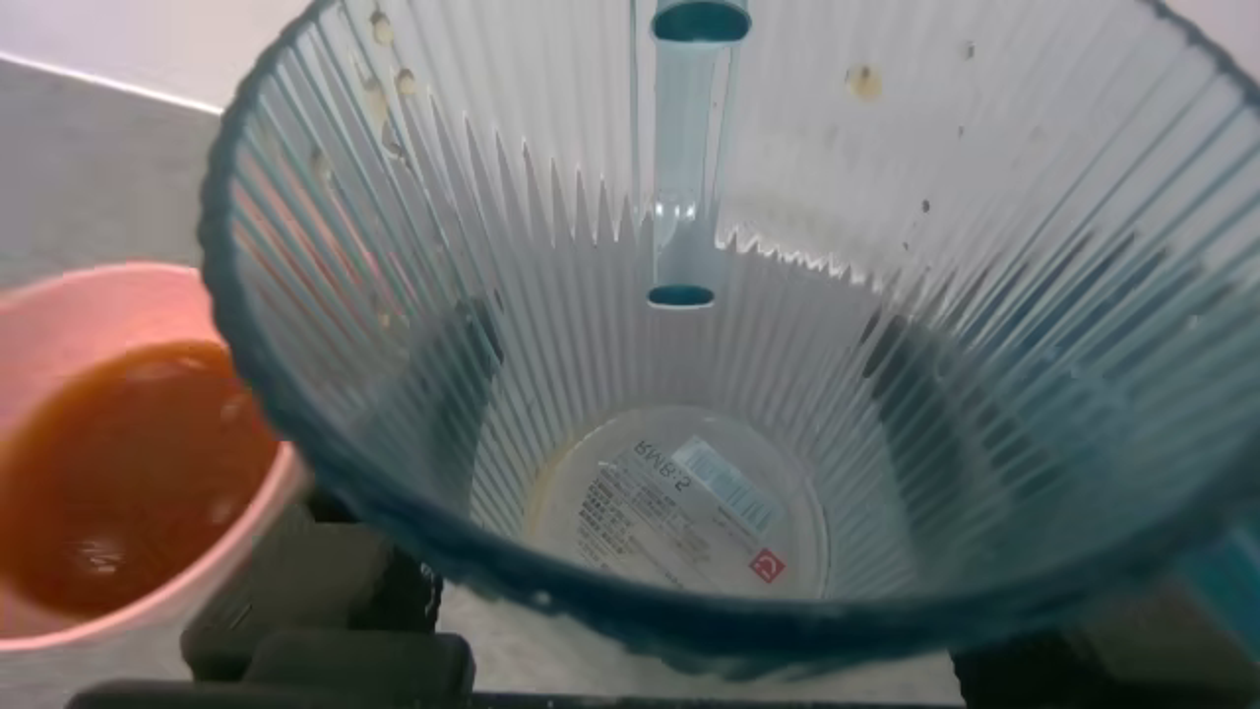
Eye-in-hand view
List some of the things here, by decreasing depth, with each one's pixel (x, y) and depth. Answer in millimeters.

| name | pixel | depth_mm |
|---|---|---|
| brown liquid | [134, 467] | 273 |
| pink bowl | [54, 329] | 255 |

